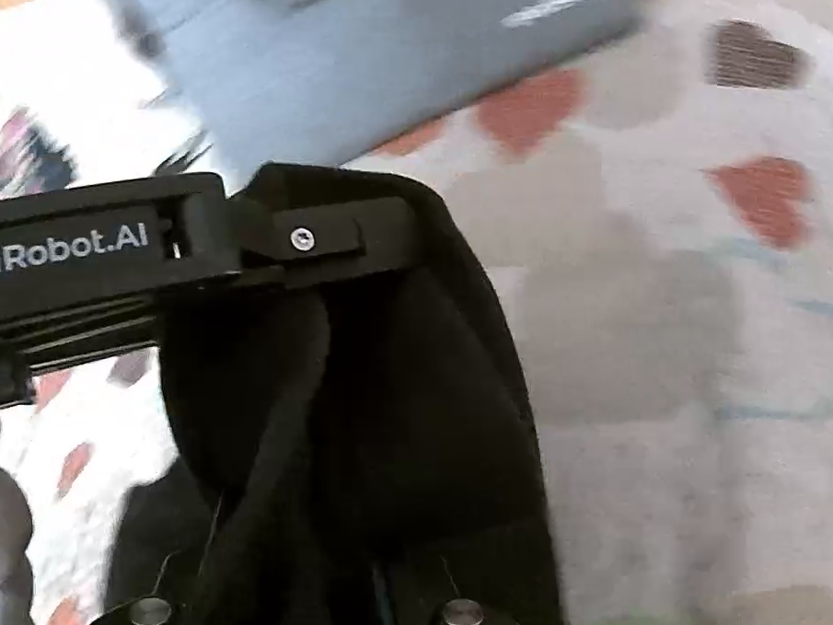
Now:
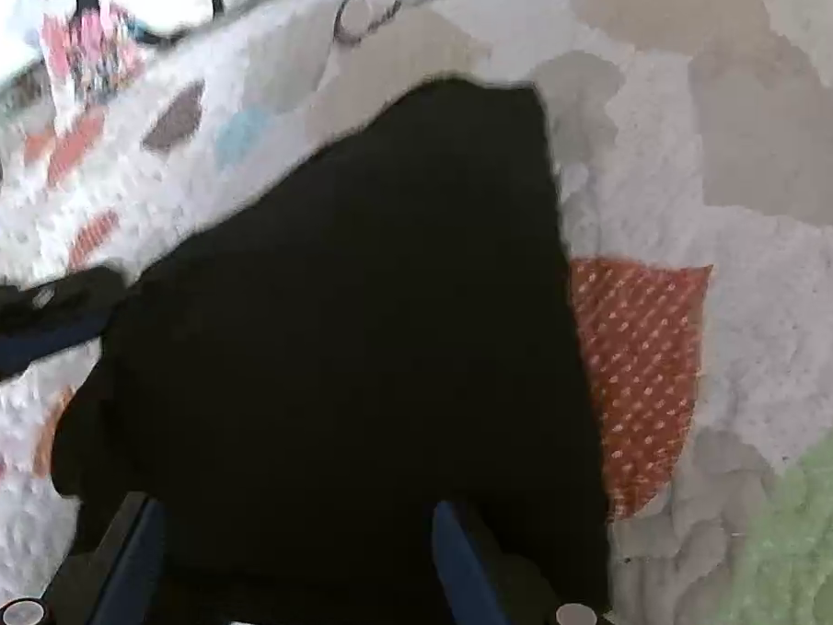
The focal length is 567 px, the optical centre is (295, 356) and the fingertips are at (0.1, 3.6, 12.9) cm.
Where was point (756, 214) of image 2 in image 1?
[566, 430]
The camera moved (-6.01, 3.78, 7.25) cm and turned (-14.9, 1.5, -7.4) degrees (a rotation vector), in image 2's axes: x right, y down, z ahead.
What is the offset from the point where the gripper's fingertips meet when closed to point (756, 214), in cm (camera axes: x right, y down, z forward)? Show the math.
Match in image 1: (566, 430)
Lens distortion: too large to triangulate
Depth ≈ 14.9 cm
Right of the camera ≈ 16.6 cm
Down from the camera ≈ -5.1 cm
Offset = (right, down, depth) - fingertips = (16.6, -5.1, 14.9) - (0.1, 3.6, 12.9) = (16.5, -8.7, 2.0) cm
Between the fingers? no
